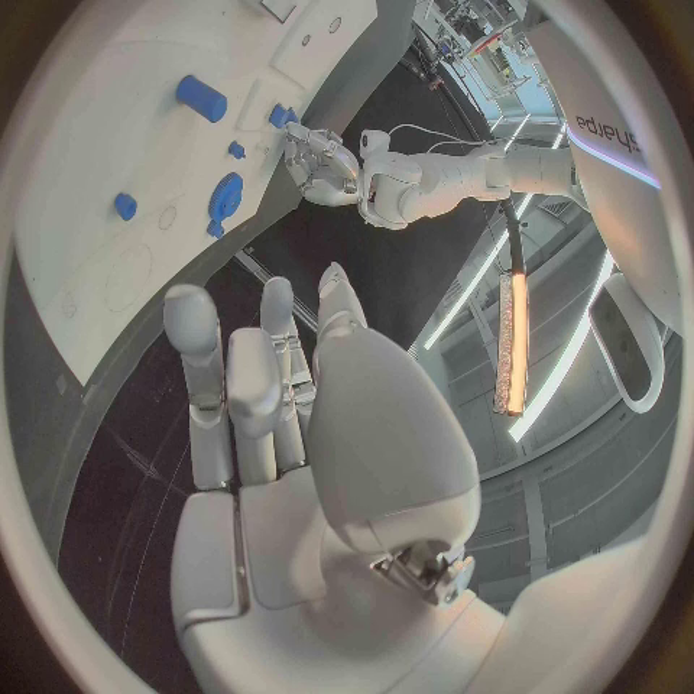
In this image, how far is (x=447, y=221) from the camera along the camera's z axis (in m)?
1.09

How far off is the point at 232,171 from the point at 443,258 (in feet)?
4.50

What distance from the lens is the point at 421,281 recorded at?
4.224 feet

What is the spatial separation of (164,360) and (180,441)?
30.9cm

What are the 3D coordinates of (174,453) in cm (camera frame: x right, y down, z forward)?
(-72.8, 37.4, 62.4)

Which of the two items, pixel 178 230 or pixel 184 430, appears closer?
pixel 178 230

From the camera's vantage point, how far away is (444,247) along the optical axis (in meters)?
1.19

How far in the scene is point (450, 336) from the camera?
2807 millimetres

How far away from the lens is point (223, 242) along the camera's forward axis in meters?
0.34

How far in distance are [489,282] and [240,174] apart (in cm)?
336.5

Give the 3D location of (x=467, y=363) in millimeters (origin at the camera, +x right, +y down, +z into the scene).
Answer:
(1983, 214, 2691)

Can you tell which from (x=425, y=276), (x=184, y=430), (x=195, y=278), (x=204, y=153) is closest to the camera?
(x=204, y=153)

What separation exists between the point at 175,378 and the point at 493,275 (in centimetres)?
368.2

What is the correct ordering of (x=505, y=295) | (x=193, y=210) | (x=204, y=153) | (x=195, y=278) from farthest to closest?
(x=505, y=295)
(x=195, y=278)
(x=193, y=210)
(x=204, y=153)

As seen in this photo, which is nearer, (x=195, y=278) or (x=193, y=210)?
(x=193, y=210)

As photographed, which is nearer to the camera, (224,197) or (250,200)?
(224,197)

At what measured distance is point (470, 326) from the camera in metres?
2.64

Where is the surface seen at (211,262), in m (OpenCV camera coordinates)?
(-0.271, -0.142, 0.346)

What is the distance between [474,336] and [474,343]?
90 mm

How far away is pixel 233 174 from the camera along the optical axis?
21.5 centimetres

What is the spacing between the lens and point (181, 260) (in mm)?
226

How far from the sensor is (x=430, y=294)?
1.35m

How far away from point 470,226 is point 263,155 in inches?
56.36
